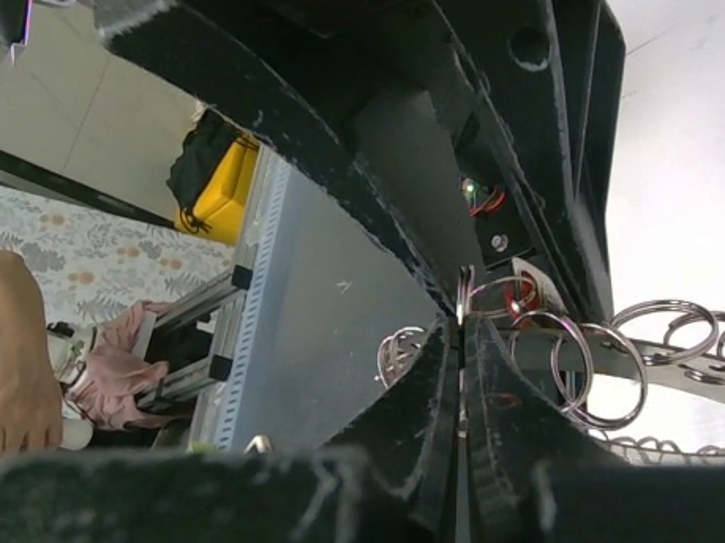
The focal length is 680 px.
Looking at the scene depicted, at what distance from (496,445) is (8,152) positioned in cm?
279.9

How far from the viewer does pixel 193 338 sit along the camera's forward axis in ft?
3.37

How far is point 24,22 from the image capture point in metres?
0.72

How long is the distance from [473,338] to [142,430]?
1.07m

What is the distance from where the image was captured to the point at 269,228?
94.6 cm

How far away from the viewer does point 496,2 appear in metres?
0.12

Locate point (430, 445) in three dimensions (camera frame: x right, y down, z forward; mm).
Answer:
(8, 20, 80)

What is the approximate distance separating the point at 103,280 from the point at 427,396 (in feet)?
8.40

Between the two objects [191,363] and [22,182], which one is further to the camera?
[22,182]

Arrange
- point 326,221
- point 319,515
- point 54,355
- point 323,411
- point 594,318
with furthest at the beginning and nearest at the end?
point 54,355
point 326,221
point 323,411
point 594,318
point 319,515

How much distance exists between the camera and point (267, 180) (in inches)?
39.98

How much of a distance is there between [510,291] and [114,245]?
2.55 m

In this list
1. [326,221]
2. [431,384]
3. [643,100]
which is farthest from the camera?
[326,221]

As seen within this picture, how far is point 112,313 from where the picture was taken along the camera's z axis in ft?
8.13

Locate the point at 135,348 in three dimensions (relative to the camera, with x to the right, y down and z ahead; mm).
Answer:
(-327, 112, 1070)

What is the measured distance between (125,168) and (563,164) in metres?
2.78

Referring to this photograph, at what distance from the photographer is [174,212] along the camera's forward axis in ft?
9.16

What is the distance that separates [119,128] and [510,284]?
2.81 m

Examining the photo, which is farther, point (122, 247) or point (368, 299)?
point (122, 247)

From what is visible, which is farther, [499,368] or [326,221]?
[326,221]

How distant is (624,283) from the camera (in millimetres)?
430

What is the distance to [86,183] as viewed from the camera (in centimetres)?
265.8

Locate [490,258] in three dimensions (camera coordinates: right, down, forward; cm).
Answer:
(3.1, -0.3, 16.2)
